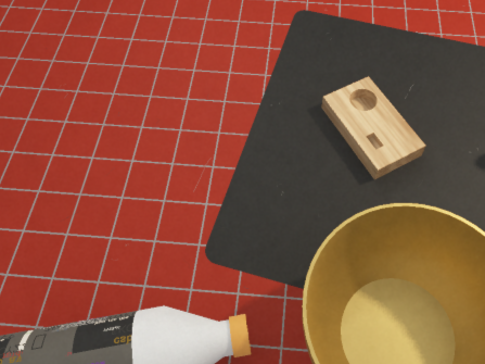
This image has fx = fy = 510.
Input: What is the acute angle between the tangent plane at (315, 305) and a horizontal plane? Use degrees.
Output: 67
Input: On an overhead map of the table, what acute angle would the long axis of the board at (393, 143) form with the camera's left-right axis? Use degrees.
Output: 63
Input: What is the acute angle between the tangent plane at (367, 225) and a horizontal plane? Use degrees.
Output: 82
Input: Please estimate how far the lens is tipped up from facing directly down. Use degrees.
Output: 28
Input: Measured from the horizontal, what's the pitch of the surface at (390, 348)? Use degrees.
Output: 0
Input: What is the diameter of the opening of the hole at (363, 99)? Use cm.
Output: 3
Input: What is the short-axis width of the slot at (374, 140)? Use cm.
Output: 1
